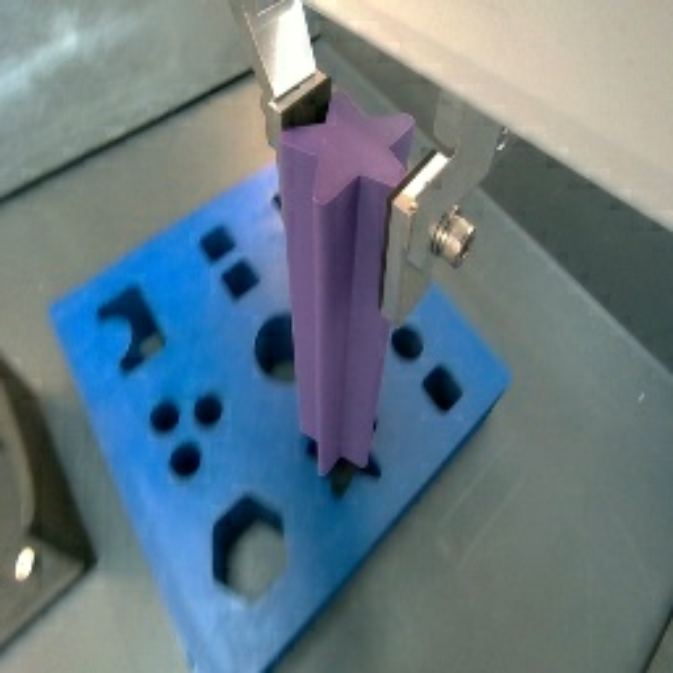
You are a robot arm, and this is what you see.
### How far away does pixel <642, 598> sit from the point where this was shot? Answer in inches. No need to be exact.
Somewhere near 10 inches.

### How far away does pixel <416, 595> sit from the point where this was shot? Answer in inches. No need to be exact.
Somewhere near 10 inches.

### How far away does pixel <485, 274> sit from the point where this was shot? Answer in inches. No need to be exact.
Somewhere near 15 inches.

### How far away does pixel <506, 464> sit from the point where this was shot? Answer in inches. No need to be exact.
Somewhere near 12 inches.

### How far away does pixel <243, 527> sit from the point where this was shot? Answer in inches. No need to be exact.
Somewhere near 10 inches.

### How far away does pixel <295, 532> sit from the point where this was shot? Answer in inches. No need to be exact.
Somewhere near 9 inches.

